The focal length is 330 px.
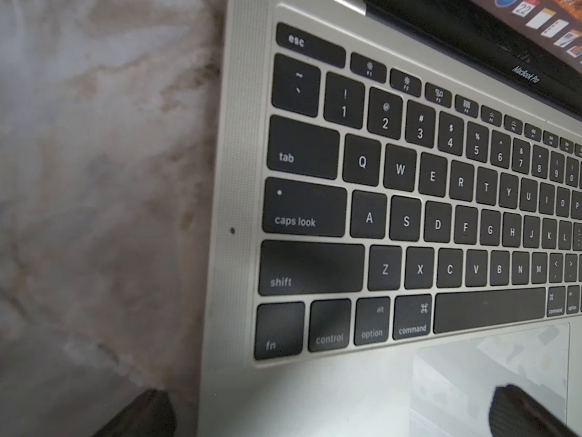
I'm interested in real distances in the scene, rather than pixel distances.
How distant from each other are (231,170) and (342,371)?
0.07m

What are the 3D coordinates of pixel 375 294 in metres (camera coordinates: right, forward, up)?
(0.032, 0.123, -0.027)

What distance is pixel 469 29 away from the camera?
0.13m

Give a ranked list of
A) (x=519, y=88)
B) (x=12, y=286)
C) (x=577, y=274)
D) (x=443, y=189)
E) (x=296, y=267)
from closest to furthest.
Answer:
(x=12, y=286) < (x=296, y=267) < (x=443, y=189) < (x=519, y=88) < (x=577, y=274)

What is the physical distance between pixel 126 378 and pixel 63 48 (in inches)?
3.09

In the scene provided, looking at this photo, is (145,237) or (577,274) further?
(577,274)

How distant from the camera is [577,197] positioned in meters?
0.19

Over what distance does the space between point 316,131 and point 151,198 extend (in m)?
0.05

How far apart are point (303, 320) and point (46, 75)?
91 mm

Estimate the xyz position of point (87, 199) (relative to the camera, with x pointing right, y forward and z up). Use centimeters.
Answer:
(-5.0, 9.0, 0.4)

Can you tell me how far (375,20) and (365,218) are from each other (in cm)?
7.1

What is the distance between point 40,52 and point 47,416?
80mm

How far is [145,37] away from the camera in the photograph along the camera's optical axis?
0.311 ft

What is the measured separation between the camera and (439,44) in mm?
139

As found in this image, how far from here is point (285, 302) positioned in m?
0.11

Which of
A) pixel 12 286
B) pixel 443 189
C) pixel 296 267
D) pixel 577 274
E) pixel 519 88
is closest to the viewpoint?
pixel 12 286

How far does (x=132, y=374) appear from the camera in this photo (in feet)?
0.31

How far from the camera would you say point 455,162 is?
14.0 centimetres

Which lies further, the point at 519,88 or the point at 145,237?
the point at 519,88

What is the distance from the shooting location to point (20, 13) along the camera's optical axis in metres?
0.08

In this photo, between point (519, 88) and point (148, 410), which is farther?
point (519, 88)

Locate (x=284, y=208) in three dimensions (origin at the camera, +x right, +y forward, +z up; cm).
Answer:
(-0.1, 10.6, 0.3)

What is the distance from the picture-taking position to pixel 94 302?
9.1cm
